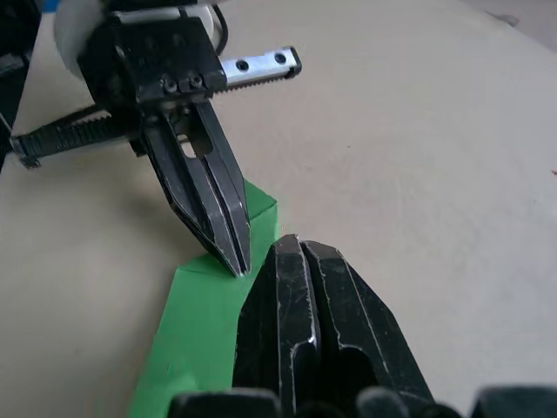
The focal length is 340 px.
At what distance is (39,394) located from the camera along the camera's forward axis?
11.5cm

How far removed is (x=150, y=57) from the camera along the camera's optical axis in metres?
0.124

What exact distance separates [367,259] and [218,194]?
6.7cm

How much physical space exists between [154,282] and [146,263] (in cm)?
1.1

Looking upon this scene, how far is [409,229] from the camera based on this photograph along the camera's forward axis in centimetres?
14.7

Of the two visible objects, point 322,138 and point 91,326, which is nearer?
point 91,326

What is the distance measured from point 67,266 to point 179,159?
0.069 metres

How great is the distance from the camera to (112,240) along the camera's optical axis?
0.155 meters

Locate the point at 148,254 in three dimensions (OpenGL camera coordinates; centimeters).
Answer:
(-5.7, -2.1, -14.9)

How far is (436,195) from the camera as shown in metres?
0.159

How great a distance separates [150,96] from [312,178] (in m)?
0.083

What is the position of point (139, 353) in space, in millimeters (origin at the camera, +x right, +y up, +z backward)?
(-50, -53, -122)

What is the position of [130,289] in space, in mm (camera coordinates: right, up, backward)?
(-61, -34, -139)

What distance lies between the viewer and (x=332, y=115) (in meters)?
0.203

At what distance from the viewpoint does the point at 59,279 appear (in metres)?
0.143

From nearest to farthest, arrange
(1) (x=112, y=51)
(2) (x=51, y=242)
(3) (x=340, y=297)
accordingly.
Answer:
(3) (x=340, y=297), (1) (x=112, y=51), (2) (x=51, y=242)

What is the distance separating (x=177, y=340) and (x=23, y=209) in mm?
114

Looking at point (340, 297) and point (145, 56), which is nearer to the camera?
point (340, 297)

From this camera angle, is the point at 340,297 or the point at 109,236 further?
the point at 109,236

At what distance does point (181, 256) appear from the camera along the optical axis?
0.149m

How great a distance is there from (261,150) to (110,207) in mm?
83

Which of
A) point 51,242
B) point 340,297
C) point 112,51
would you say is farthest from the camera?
point 51,242

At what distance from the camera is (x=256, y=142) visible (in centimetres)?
19.2
